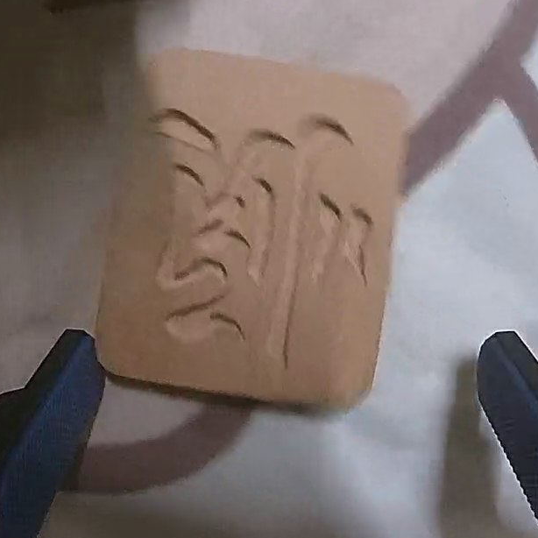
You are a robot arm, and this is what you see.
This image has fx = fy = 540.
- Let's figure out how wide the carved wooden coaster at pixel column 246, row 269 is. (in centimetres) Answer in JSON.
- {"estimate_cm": 6.1}
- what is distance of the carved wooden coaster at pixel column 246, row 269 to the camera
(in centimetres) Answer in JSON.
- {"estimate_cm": 11.3}
